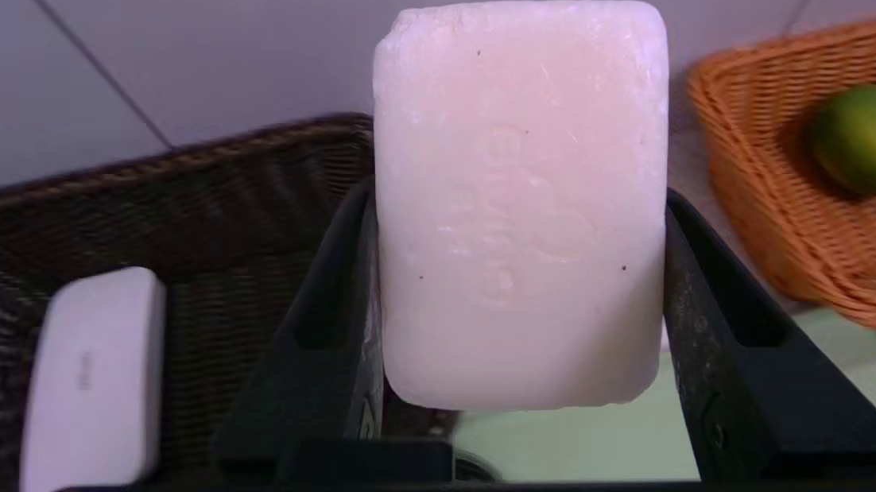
In the real scene, the flat white case at (92, 381) and the small white bar at (521, 207) are separated by 30.5 cm, point to point.
The scene depth at the flat white case at (92, 381) is 28.7 cm.
The true width of the small white bar at (521, 207) is 6.3 cm.
The true length of the small white bar at (521, 207), not its pixel size, is 8.9 cm.
